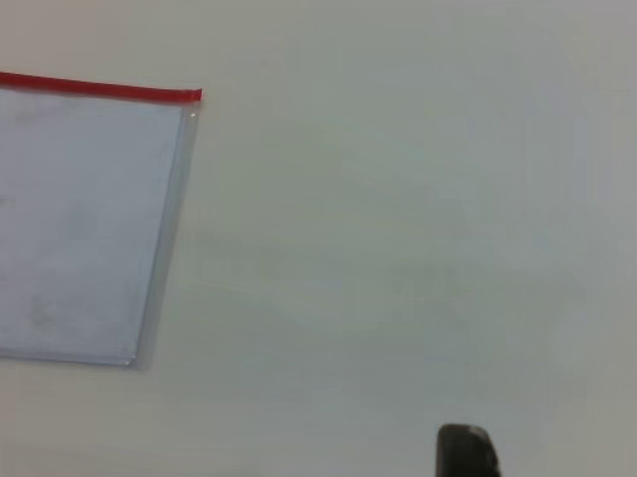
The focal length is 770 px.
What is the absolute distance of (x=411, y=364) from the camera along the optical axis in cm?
50.1

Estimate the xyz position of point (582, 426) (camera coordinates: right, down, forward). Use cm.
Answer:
(16.6, 11.9, 48.4)

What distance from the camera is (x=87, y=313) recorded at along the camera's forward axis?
0.507m

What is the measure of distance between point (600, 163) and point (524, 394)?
21.0 centimetres

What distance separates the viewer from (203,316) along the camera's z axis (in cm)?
51.1

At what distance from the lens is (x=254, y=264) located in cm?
53.5

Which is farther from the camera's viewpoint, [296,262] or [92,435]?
[296,262]

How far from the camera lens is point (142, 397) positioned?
1.570ft

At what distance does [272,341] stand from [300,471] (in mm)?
87

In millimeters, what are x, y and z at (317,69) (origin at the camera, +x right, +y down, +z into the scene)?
(-1, -138, 639)

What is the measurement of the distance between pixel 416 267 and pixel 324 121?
0.145m

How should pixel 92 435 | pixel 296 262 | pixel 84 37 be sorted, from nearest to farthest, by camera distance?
pixel 92 435, pixel 296 262, pixel 84 37

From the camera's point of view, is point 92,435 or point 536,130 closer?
point 92,435

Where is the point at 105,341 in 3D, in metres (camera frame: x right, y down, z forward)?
(-0.135, 0.066, 0.497)

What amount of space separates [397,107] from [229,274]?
0.661ft

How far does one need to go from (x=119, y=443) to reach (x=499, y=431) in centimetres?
23.2

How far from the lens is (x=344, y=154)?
593 mm

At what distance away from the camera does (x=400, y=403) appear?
485mm

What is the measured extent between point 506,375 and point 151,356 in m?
0.228

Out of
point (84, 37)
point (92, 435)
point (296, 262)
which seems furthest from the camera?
point (84, 37)

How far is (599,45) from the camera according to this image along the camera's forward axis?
0.673 metres

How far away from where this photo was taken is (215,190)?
1.862ft

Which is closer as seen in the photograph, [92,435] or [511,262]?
[92,435]
